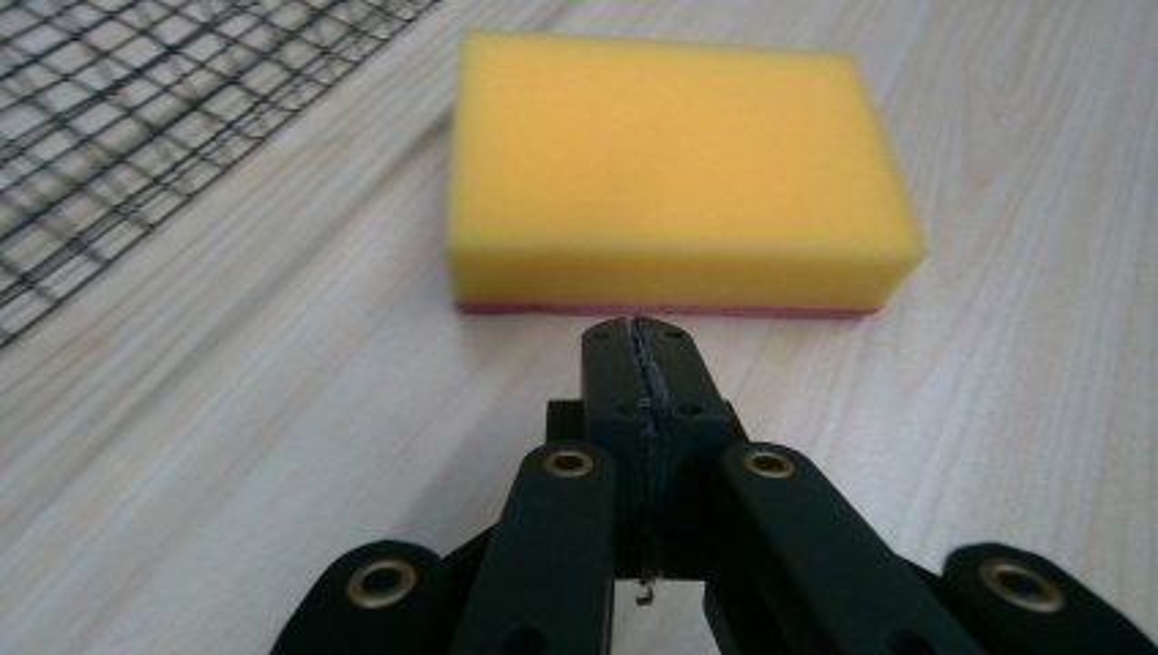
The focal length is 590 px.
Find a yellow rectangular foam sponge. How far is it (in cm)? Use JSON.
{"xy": [678, 181], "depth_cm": 14.0}
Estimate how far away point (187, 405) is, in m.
0.133
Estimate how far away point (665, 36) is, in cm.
20.6
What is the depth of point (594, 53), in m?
0.159
